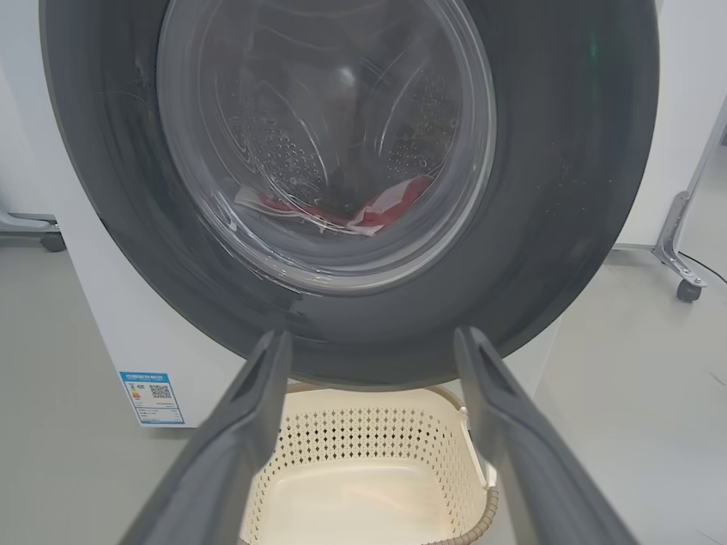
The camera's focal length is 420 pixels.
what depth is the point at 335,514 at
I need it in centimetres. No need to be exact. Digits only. 48
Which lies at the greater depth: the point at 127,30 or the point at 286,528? point at 286,528
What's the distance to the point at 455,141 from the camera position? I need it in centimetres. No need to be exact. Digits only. 40
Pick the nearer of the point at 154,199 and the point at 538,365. point at 154,199
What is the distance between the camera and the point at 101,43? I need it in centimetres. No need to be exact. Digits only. 32
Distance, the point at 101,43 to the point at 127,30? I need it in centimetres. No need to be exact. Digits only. 2
